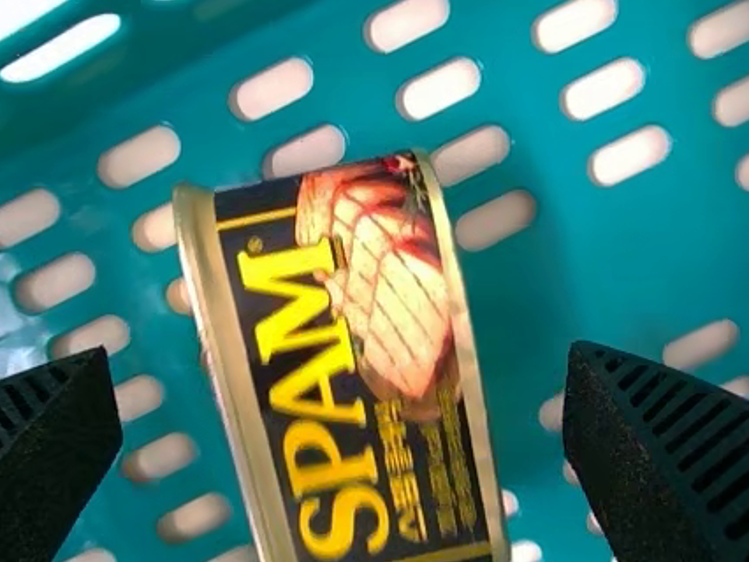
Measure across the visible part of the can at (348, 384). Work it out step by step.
Real size: about 5.0 cm
Edges: (222, 412), (474, 357)
Size in pixels = sqrt((474 - 222)^2 + (412 - 357)^2) = 258 px
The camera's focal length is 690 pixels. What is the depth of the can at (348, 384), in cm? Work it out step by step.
Depth = focal length * real size / size in pixels = 690 * 5.0 / 258 = 13.4 cm
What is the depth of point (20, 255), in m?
0.177
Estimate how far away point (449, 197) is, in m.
0.178
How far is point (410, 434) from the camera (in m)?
0.134
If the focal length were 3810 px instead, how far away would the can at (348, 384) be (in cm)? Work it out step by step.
Depth = focal length * real size / size in pixels = 3810 * 5.0 / 258 = 73.8 cm
